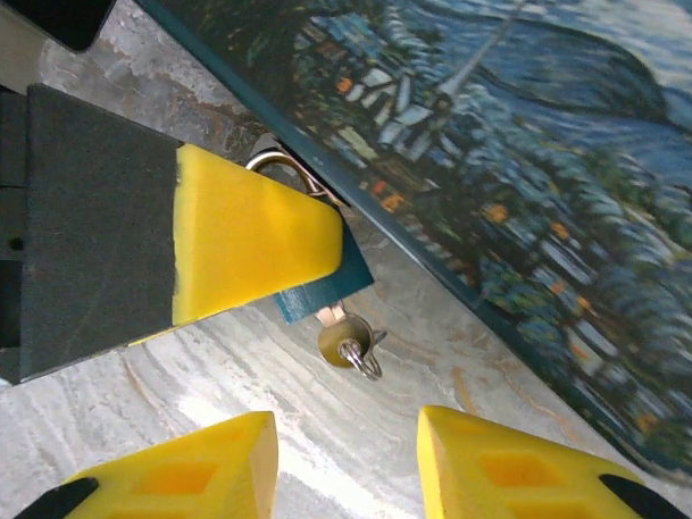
- farther target (the small teal padlock at (317, 300), the starry-night painting at (523, 160)): small teal padlock
- closer to viewer the surface at (125, 52) vs the surface at (485, 217): surface at (485, 217)
- depth reading for the surface at (73, 164) (centimetres): 9
- the surface at (305, 126) z distance from camera (centimetres): 9
